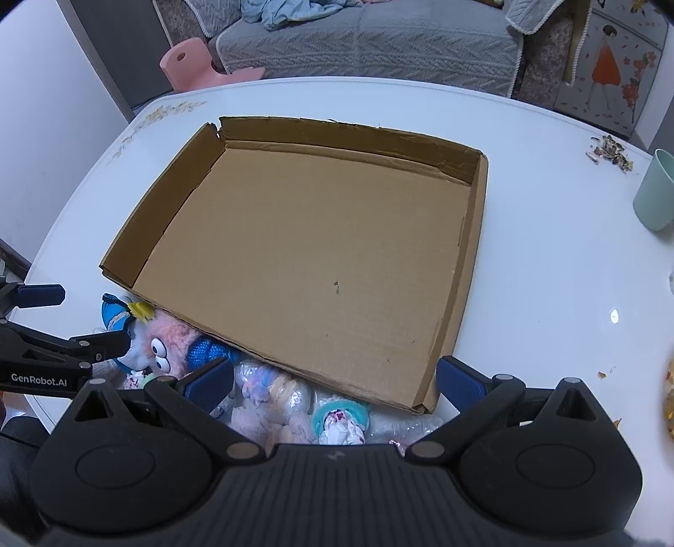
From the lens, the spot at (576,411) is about 6.5 cm away.
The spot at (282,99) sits 39.5 cm from the camera.
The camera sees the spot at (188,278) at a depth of 26.7 cm.
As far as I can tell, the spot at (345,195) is 27.9 cm from the camera.
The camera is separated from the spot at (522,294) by 21.7 cm.
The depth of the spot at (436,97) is 34.4 cm.
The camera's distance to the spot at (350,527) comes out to 3.7 cm.
